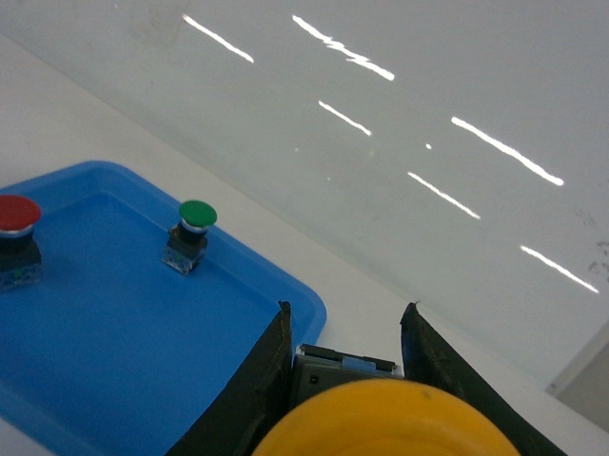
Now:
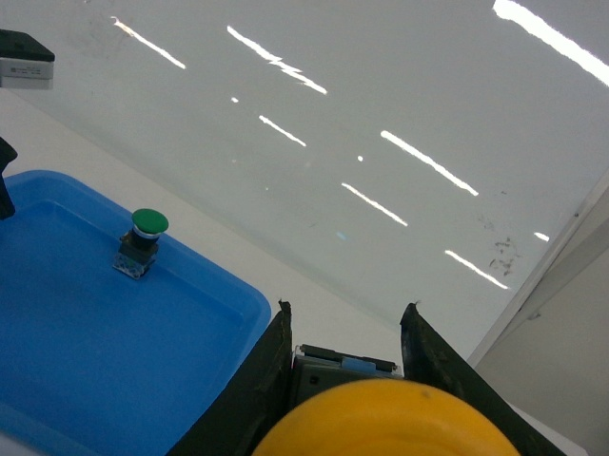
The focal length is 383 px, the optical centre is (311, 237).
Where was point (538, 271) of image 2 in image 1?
out of view
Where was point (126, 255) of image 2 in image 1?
[174, 249]
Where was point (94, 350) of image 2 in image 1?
[138, 349]
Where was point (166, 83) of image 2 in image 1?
[222, 69]
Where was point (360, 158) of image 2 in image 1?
[428, 146]
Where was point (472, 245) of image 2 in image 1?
[563, 245]
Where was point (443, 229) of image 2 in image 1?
[528, 226]
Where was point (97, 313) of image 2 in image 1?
[144, 310]
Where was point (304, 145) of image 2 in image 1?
[368, 133]
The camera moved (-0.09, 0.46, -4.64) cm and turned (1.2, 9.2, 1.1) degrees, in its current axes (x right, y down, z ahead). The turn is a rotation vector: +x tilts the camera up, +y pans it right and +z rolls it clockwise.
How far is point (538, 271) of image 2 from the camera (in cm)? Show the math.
In image 1: out of view, so can't triangulate
Depth ≈ 64.1 cm
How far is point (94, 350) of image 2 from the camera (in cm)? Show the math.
In image 1: (138, 349)
Lens distortion: small
Without the rotation = (138, 349) rotated by (-1.2, -9.2, -1.1) degrees = (58, 373)
Disparity in x = 58 - 94 = -36 px
Pixels from centre = 58 - 311 = -253 px
Depth = (focal length × move right - pixels from centre × move ahead) / disparity = (383 × (-0.09) - (-253) × (-4.64)) / (-36) = (-34.47 - 1173.92) / (-36) = -1208.39 / (-36) = 33.6 cm
